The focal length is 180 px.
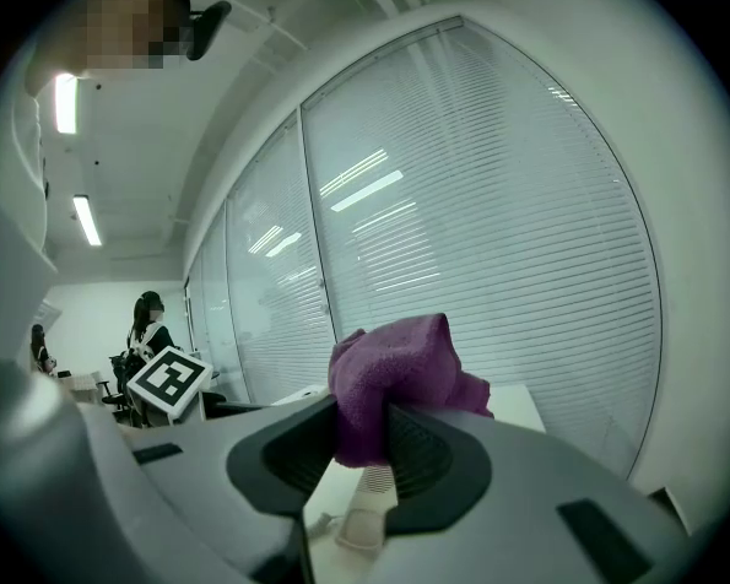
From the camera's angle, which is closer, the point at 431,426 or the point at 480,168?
the point at 431,426

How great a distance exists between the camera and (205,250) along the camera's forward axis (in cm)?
186.3

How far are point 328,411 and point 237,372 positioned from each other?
5.809ft

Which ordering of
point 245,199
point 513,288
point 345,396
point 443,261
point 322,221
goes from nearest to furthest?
point 345,396, point 513,288, point 443,261, point 322,221, point 245,199

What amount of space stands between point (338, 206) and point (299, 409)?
0.764 m

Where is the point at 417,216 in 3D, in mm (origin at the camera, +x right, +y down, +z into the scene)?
(166, -238, 553)

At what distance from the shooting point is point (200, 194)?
2.185m

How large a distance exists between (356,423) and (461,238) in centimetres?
53.8

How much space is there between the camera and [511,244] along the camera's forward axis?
41.7 centimetres

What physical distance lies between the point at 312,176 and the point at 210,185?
2.261 m

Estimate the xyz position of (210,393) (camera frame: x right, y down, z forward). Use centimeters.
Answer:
(-13.5, 8.7, 11.9)

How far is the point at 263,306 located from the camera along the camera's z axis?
1.016m

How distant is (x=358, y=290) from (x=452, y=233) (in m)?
0.363

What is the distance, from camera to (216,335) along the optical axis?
1.623 m

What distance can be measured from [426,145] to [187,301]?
4498 mm

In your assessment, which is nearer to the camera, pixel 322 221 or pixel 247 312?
pixel 322 221

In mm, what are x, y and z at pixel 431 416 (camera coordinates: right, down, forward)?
(29, 53, 68)

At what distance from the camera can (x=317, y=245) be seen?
2.469 feet

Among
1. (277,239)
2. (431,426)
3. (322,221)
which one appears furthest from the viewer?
(277,239)

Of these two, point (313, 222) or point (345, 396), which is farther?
point (313, 222)

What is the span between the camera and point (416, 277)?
1.843ft

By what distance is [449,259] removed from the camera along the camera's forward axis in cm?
50.7

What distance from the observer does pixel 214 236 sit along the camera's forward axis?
1.647 metres
